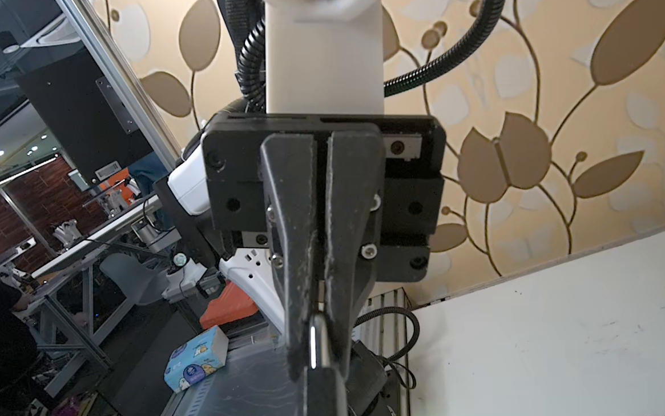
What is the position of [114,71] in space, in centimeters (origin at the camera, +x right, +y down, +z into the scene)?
(-39.5, -23.0, 70.1)

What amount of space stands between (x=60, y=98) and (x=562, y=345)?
97.1 cm

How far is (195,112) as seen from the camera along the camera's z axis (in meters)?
0.726

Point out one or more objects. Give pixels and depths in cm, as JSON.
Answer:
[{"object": "key", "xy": [316, 339], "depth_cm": 9.6}]

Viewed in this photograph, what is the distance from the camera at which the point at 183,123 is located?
2.420 ft

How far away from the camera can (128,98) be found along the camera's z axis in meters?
0.717

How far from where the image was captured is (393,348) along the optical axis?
0.679 metres

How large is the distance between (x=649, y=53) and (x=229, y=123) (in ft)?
2.298

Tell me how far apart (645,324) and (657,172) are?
28.4cm

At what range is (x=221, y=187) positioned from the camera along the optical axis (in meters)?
0.168

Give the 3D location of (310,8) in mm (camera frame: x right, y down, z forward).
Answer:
(-7, -58, 123)

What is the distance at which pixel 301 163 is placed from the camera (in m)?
0.139

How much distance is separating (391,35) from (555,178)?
14.41 inches

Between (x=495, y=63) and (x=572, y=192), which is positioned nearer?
(x=495, y=63)

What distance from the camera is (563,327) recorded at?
560 mm

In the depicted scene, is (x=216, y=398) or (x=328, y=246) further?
(x=216, y=398)

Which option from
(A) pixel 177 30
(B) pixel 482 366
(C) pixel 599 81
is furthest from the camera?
(A) pixel 177 30

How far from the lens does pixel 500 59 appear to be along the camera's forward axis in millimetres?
627
